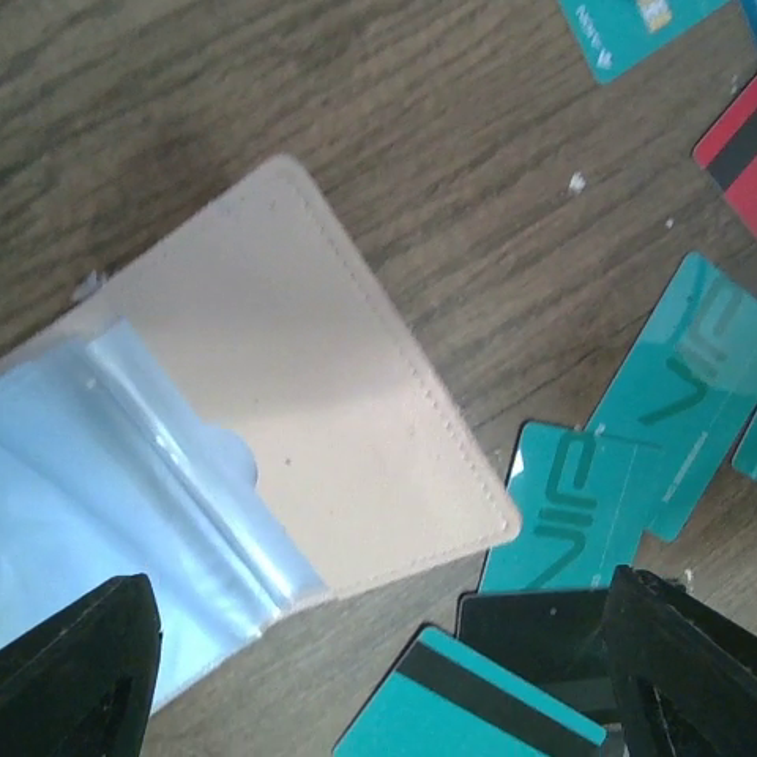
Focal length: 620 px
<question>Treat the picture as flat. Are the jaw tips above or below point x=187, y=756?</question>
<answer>In the picture, the jaw tips are above point x=187, y=756.</answer>
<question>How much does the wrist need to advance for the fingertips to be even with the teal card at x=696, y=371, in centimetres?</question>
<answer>Still 11.7 cm.</answer>
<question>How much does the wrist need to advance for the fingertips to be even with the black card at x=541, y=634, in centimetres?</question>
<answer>Still 8.1 cm.</answer>
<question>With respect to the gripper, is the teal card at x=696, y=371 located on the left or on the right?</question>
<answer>Right!</answer>
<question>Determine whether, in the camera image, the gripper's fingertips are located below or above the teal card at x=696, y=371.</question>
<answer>The gripper's fingertips appear below the teal card at x=696, y=371 in the camera image.</answer>
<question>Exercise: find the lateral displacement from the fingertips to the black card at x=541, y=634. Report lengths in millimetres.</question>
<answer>Best guess: 54 mm right.</answer>
